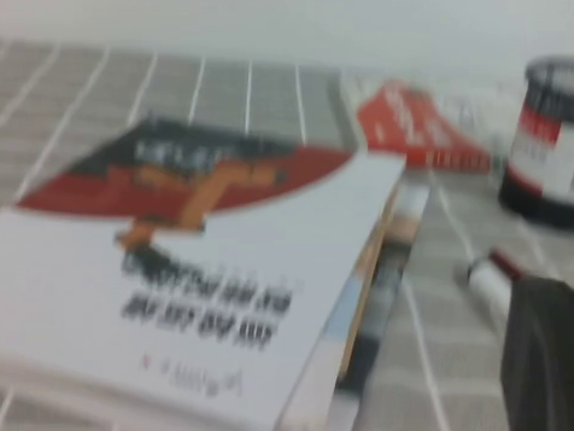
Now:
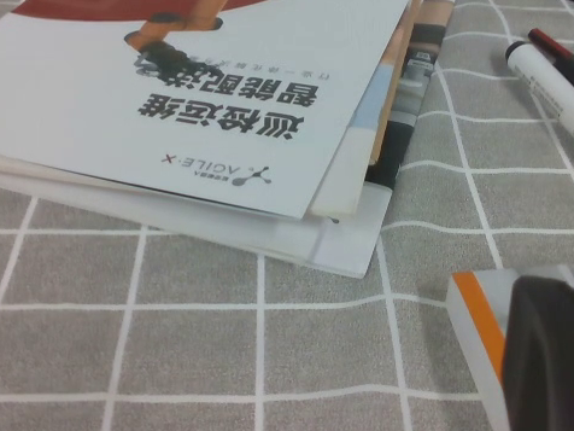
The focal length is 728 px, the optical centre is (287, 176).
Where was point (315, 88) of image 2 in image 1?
[289, 296]
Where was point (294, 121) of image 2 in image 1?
[269, 328]
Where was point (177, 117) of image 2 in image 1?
[157, 319]
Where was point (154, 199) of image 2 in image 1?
[128, 402]
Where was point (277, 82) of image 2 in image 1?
[254, 288]
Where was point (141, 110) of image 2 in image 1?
[123, 310]
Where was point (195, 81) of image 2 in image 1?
[177, 283]
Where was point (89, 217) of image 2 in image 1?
[61, 418]
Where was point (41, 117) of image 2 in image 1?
[26, 312]
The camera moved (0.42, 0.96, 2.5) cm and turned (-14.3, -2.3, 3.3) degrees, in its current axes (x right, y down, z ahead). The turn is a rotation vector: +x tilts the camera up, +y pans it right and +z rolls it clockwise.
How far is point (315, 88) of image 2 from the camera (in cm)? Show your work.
Match in image 1: (289, 296)
Lens distortion: small
Corrected for the turn = (289, 296) rotated by (14.3, 2.3, -3.3) degrees = (320, 112)
Shift in y = 112 - 88 = 24 px
Pixels from centre = 112 - 176 = -64 px
Depth = (focal length * move down - pixels from centre * move ahead) / shift = (728 * 0.96 - (-64) * 2.5) / 24 = (698.88 - (-160)) / 24 = 858.88 / 24 = 35.8 cm
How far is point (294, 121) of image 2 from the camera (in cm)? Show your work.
Match in image 1: (269, 328)
Lens distortion: small
Corrected for the turn = (269, 328) rotated by (14.3, 2.3, -3.3) degrees = (302, 144)
Shift in y = 144 - 121 = 23 px
Pixels from centre = 144 - 176 = -32 px
Depth = (focal length * move down - pixels from centre * move ahead) / shift = (728 * 0.96 - (-32) * 2.5) / 23 = (698.88 - (-80)) / 23 = 778.88 / 23 = 33.9 cm
